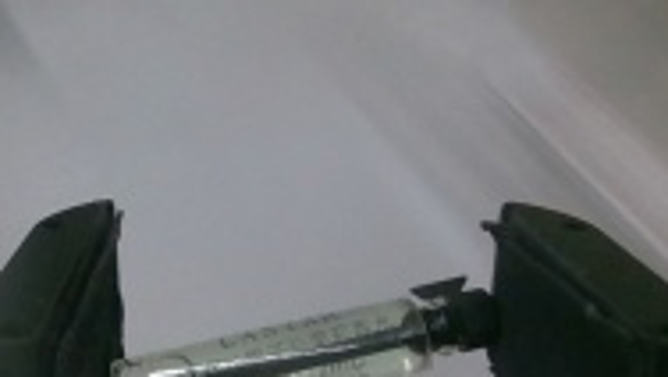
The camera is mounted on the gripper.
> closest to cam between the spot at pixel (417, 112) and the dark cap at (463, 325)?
dark cap at (463, 325)
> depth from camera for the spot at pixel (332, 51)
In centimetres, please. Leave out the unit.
25
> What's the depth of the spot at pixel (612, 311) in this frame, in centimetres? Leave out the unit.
7
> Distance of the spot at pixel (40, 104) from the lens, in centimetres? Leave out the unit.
25
